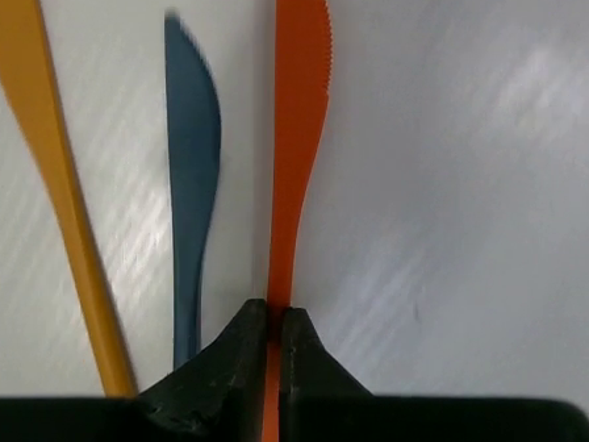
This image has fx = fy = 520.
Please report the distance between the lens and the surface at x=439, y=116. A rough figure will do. Approximately 14 cm
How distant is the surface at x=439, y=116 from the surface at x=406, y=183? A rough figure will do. Approximately 2 cm
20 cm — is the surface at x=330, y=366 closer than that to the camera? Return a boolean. True
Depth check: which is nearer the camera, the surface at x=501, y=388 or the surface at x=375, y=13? The surface at x=375, y=13
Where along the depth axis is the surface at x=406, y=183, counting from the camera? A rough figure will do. Approximately 15 cm
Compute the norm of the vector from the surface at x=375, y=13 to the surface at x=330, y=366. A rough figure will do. Approximately 9 cm
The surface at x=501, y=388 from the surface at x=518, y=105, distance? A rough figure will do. Approximately 9 cm
